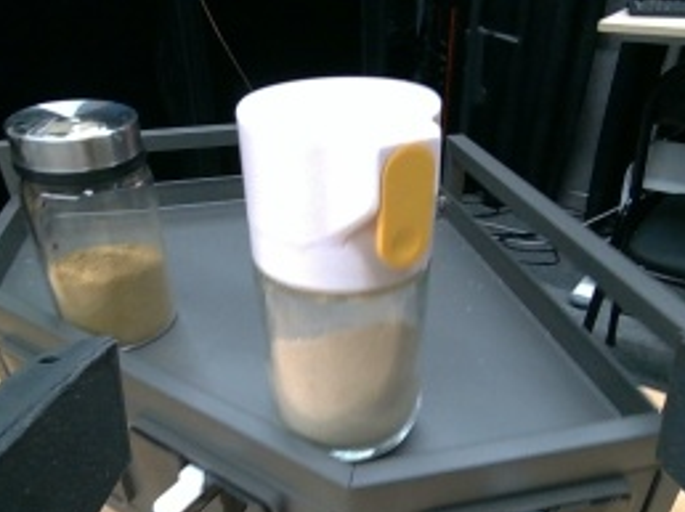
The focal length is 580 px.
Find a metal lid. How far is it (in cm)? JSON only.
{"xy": [70, 149], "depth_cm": 23.8}
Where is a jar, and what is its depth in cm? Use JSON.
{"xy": [115, 253], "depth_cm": 26.4}
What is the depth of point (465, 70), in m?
1.785
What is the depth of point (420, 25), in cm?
178.3
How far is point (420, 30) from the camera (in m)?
1.792
